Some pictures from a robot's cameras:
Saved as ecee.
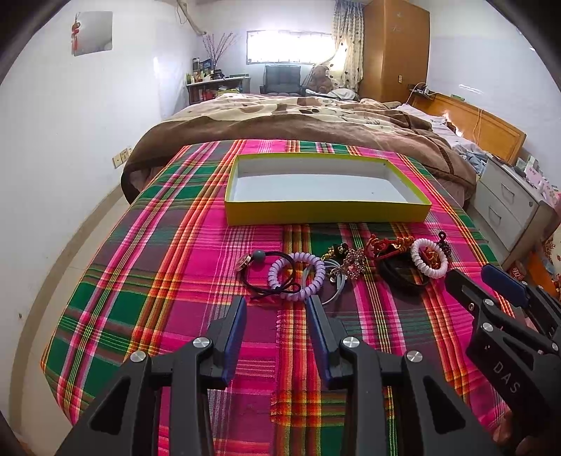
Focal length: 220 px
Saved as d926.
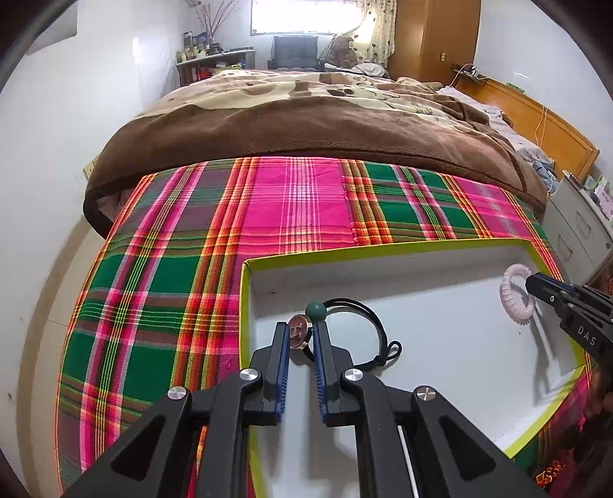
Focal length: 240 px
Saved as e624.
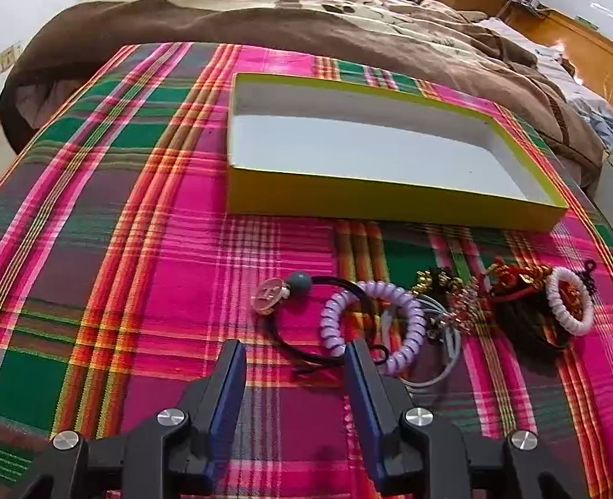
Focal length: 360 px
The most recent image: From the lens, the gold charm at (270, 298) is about 164 mm away.
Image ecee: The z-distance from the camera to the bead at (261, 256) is 206 mm.
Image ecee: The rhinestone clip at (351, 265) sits 190 mm from the camera.
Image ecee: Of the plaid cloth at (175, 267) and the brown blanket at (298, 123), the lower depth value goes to the plaid cloth.
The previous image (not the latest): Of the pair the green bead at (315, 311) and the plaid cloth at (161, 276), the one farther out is the plaid cloth.
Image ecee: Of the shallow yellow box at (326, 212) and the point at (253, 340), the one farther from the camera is the shallow yellow box at (326, 212).
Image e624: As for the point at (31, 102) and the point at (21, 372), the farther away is the point at (31, 102).
